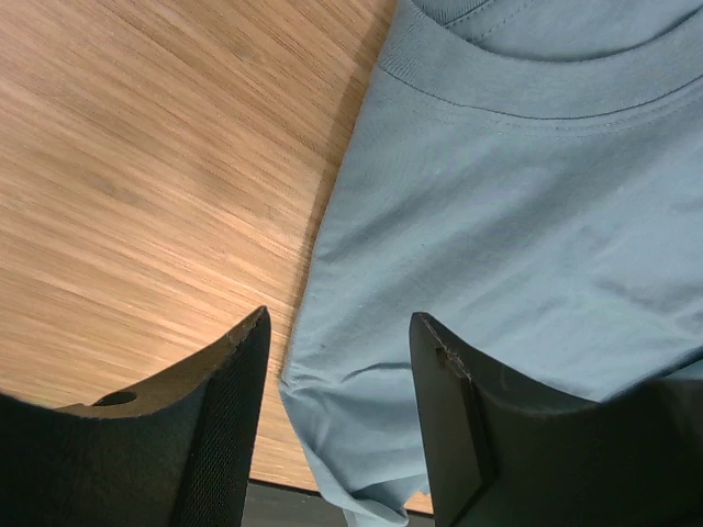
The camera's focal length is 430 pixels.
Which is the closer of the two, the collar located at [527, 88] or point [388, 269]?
collar located at [527, 88]
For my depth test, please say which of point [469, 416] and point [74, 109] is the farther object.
point [74, 109]
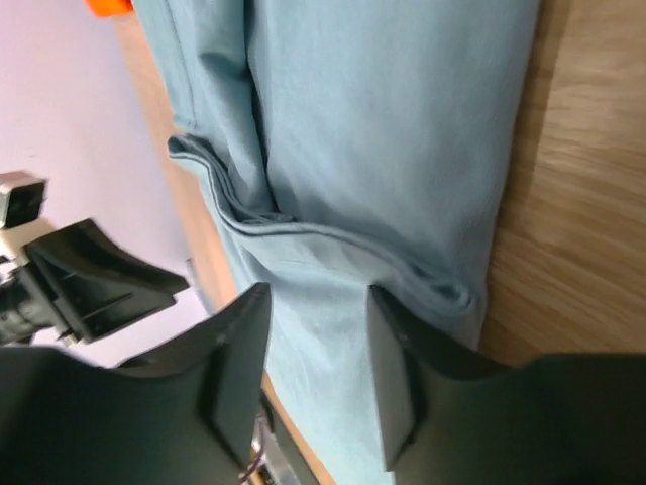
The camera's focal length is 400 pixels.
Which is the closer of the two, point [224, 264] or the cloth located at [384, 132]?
cloth located at [384, 132]
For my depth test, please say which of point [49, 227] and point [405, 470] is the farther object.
point [49, 227]
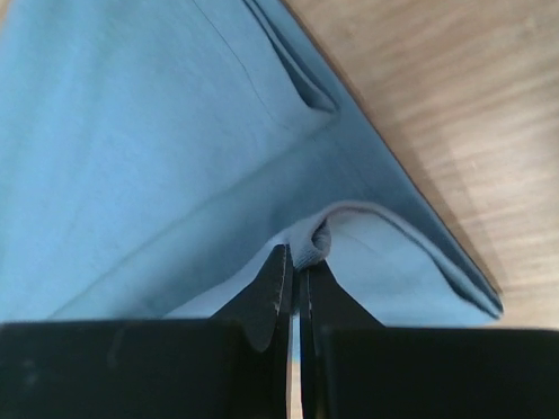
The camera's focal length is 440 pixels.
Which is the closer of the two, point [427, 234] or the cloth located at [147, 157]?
point [427, 234]
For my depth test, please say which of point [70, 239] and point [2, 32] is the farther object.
point [70, 239]
